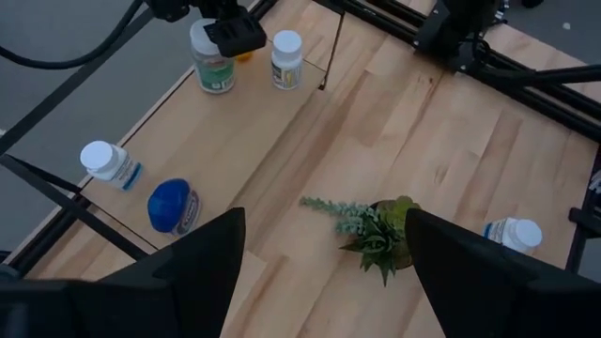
### What's the white cap at (x=286, y=38)'s width? (Unit: millimeters)
approx. 42 mm

### Tell me how far into the scene the white-capped bottle at (x=105, y=159) sits, measured from the camera. (Unit: millimeters)
approx. 384 mm

### Next: overall length of the white-capped bottle at (x=105, y=159). (Unit: millimeters)
approx. 80 mm

